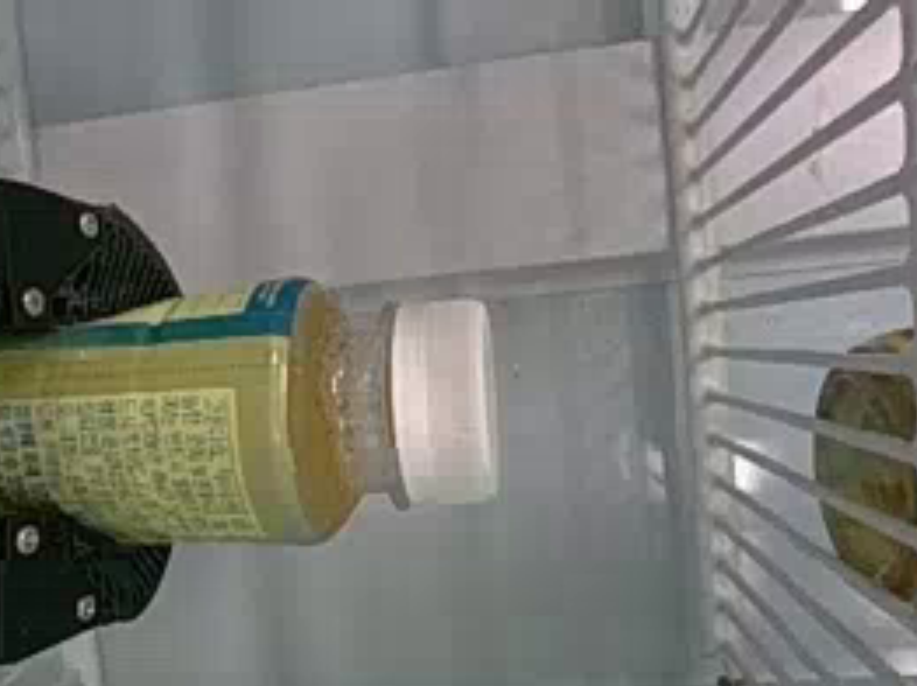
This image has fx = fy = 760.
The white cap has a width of 2 cm.
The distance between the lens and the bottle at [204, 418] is 13 cm.
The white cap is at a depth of 14 cm.
